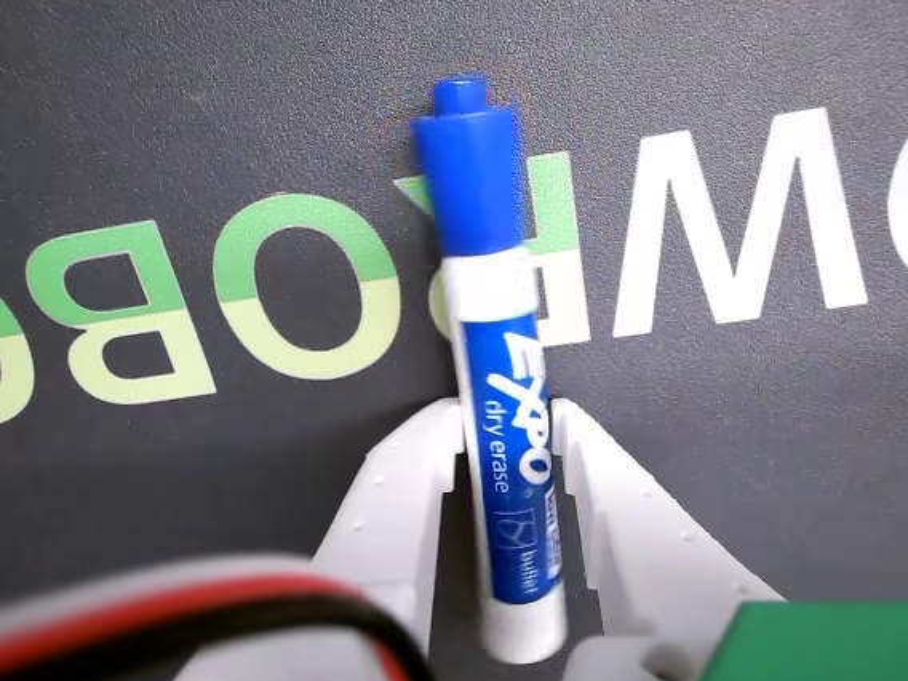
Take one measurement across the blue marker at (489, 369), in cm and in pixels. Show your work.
Actual size: about 1.7 cm
Edge pixels: (457, 374), (544, 362)
Size in pixels = sqrt((544 - 457)^2 + (374 - 362)^2) = 88 px
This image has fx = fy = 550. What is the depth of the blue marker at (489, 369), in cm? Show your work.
Distance = focal length * actual size / size in pixels = 550 * 1.7 / 88 = 10.6 cm
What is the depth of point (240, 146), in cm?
10.6
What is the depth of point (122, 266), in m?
0.115
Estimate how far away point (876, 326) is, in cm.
11.4
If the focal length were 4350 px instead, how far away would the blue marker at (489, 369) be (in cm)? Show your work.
Distance = focal length * actual size / size in pixels = 4350 * 1.7 / 88 = 84.0 cm
